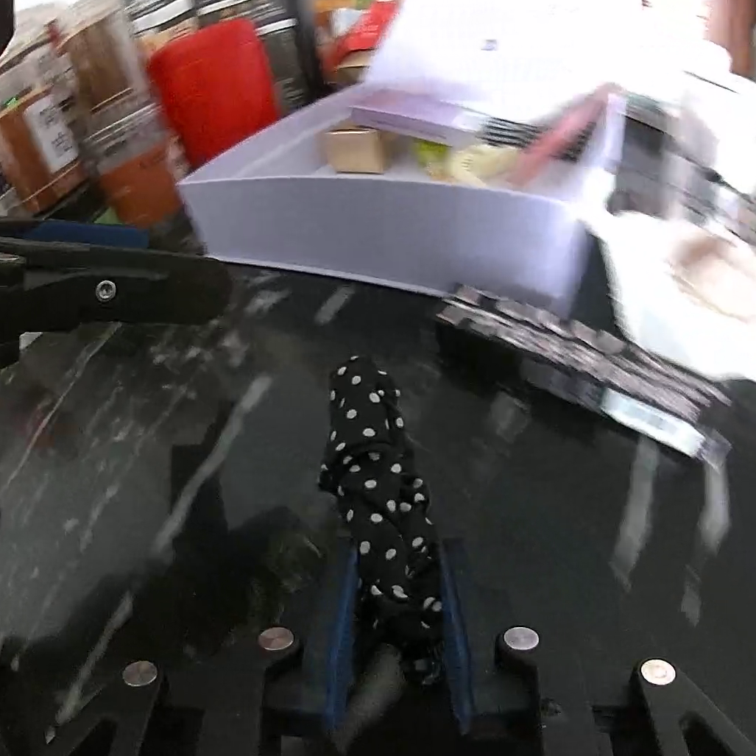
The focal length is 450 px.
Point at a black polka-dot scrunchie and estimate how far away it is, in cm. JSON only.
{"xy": [369, 472], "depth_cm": 12.4}
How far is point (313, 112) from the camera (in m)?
0.28
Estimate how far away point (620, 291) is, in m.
0.16
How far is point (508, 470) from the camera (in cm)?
14.7
